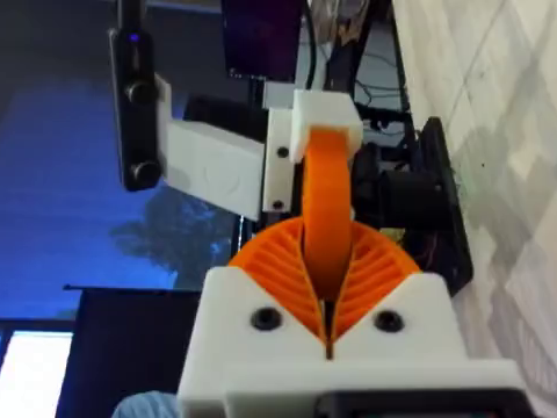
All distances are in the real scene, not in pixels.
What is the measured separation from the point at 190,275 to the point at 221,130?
199.1cm

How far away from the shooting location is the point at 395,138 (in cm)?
241.6

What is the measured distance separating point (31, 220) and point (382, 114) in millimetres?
2008

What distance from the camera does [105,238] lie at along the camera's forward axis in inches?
89.92

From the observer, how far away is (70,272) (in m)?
2.217

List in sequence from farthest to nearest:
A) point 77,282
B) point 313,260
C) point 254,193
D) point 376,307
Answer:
point 77,282 → point 254,193 → point 313,260 → point 376,307

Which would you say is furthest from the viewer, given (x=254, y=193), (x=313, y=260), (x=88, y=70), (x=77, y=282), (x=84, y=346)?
(x=88, y=70)

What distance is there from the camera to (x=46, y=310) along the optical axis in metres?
2.148

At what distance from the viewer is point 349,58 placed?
0.875 metres

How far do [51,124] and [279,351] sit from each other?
274.1 centimetres

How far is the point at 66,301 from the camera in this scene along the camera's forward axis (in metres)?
2.166

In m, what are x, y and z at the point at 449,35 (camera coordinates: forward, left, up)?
(0.461, -0.193, 0.196)

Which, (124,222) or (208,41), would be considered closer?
(124,222)

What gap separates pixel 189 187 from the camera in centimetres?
34.1

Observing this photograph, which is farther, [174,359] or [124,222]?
[124,222]

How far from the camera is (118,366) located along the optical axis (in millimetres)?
1703

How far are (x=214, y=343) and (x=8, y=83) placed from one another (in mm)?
2988

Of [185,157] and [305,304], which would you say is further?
[185,157]

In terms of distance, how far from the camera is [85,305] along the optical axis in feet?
5.903

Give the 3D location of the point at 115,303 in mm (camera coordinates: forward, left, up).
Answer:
(1813, 662, -387)

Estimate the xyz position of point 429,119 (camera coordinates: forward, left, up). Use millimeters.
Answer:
(477, -175, 104)

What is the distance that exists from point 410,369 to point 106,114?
2.704 meters

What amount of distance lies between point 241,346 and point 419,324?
56mm
